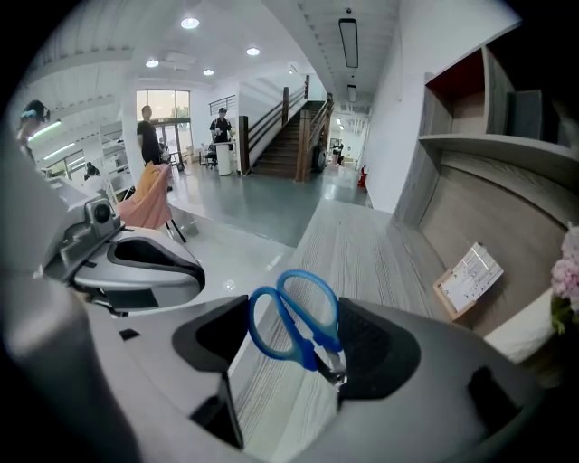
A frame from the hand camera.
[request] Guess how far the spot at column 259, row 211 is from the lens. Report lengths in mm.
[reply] 1512 mm.
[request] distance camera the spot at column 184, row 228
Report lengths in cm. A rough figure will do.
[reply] 152 cm.
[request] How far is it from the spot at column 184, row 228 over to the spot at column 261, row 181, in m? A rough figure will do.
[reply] 1.60 m.
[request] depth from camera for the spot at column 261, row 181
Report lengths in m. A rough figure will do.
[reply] 2.52 m.
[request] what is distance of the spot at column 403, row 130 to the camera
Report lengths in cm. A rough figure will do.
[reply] 79 cm.
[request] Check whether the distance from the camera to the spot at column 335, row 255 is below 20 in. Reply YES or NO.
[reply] YES.
